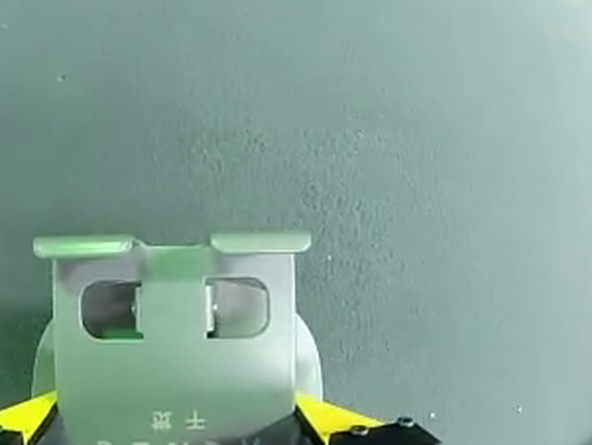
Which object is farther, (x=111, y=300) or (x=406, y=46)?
(x=406, y=46)

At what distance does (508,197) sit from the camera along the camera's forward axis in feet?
0.64

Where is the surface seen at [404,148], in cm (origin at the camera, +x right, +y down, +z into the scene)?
(4.9, -3.2, 17.9)

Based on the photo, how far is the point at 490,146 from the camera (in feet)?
0.64

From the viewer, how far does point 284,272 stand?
0.10m

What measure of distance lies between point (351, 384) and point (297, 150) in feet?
0.31

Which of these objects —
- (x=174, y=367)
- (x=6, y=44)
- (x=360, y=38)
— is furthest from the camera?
(x=360, y=38)

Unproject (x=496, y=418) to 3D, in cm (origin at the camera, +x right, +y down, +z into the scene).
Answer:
(11.0, 9.4, 17.9)

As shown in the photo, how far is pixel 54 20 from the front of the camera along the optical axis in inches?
5.74

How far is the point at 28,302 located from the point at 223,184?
0.288ft

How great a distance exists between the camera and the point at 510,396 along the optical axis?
182mm

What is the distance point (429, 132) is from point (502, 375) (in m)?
0.12

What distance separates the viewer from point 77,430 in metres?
0.08

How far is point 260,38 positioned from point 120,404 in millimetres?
151

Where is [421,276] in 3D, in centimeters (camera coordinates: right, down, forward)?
(5.5, 2.2, 17.3)

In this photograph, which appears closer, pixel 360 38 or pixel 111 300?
pixel 111 300

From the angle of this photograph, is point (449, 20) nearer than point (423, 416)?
No

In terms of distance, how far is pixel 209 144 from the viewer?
15.6 centimetres

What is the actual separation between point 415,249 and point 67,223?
0.14m

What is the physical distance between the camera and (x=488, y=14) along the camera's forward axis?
21.4cm

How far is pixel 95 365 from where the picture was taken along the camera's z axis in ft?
0.29

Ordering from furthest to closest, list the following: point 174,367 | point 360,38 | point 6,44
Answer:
point 360,38, point 6,44, point 174,367

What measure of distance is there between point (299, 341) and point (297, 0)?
0.15 metres
